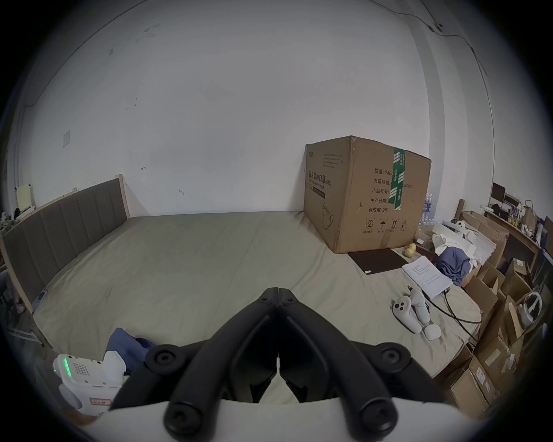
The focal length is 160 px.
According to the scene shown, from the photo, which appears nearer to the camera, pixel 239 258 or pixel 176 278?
pixel 176 278

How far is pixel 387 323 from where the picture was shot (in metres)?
0.34

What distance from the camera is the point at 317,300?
0.45 meters

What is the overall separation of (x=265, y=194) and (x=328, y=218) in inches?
22.03

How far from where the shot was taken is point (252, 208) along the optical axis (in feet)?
3.98

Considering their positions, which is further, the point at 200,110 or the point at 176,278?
the point at 200,110

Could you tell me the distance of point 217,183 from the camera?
1110 mm

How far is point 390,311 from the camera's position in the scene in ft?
1.22

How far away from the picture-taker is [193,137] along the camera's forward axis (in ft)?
3.15

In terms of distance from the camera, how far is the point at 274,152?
107.9 cm

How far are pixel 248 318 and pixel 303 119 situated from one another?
1.23 meters

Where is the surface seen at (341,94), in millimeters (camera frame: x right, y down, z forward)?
(493, -967, 935)

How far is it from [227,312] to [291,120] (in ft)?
3.80

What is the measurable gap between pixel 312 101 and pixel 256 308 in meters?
1.29

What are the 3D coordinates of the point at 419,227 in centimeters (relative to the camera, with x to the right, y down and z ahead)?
(83.0, 3.7, 70.9)

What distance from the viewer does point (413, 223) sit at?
0.68 m

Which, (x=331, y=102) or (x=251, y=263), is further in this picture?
(x=331, y=102)
